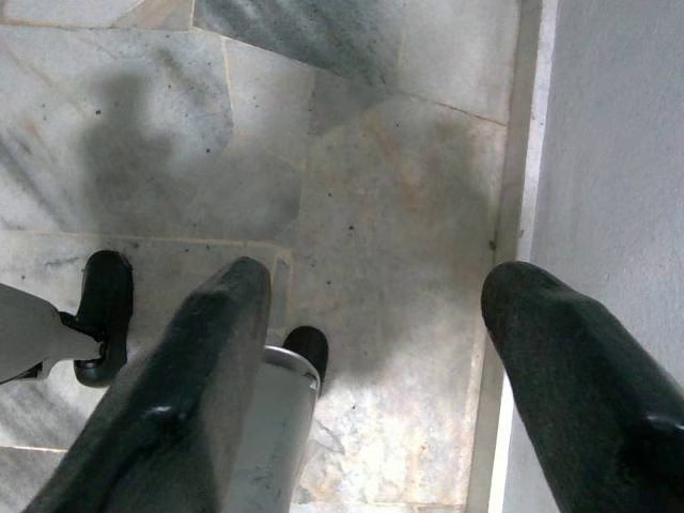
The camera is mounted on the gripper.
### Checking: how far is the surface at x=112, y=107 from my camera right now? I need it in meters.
That's 0.666m.

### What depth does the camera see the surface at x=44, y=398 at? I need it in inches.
Depth: 25.6in.

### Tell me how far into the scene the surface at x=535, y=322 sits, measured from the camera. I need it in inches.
3.1in from the camera.

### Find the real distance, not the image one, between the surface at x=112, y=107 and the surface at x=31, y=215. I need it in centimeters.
Around 20.5cm, point to point.

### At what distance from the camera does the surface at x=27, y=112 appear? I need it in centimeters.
67.0cm.

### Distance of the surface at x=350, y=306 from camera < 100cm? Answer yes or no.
yes

